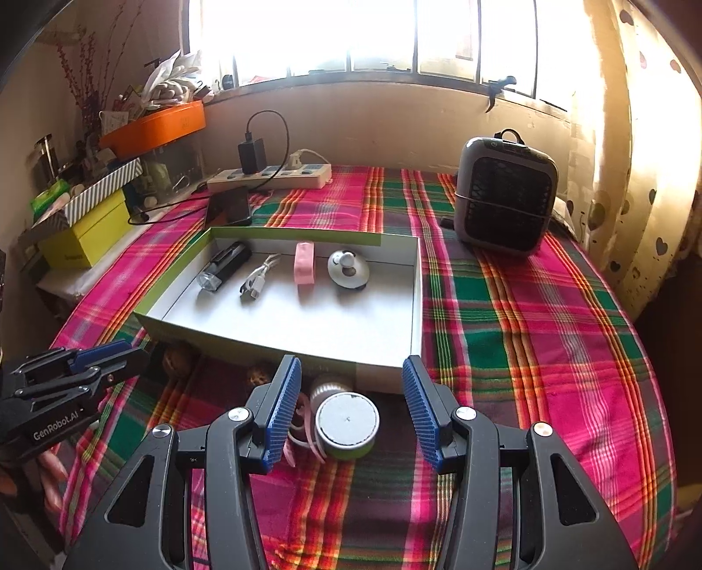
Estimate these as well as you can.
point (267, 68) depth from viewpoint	45 cm.
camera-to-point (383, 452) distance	15 cm.
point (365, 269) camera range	25 cm.
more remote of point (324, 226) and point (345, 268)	Point (324, 226).
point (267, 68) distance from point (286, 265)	55 cm.
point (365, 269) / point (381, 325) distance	6 cm.
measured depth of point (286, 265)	28 cm.
